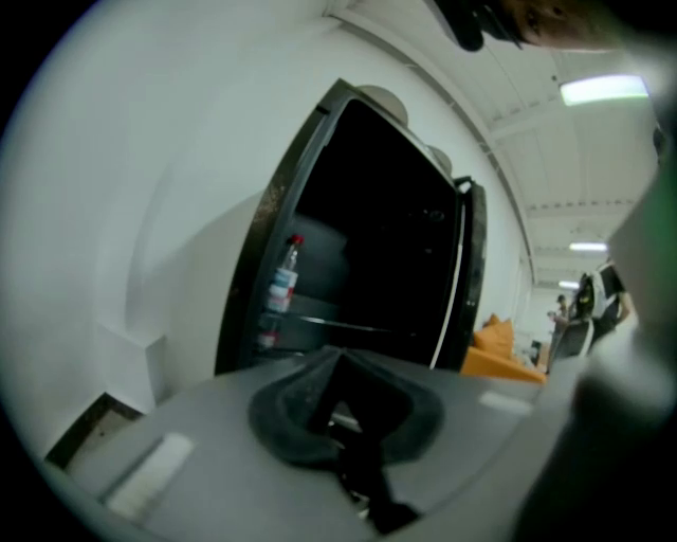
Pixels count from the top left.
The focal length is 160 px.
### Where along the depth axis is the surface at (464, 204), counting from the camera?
0.310 m

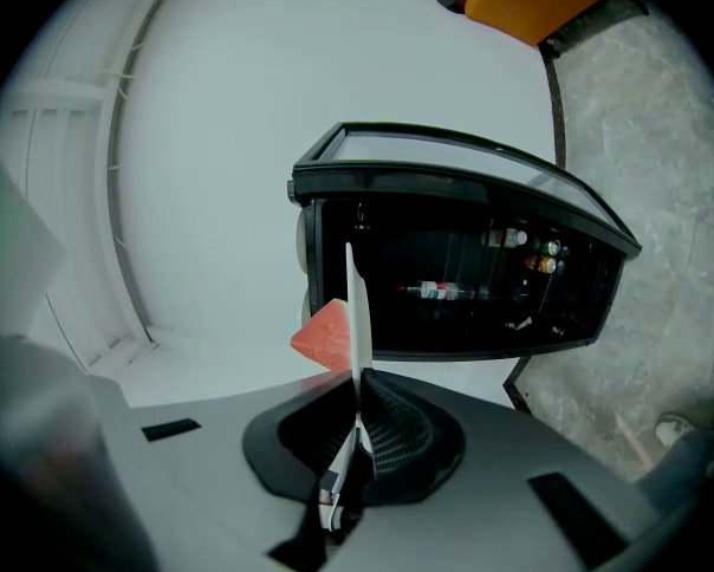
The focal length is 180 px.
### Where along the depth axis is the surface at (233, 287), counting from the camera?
0.766 m

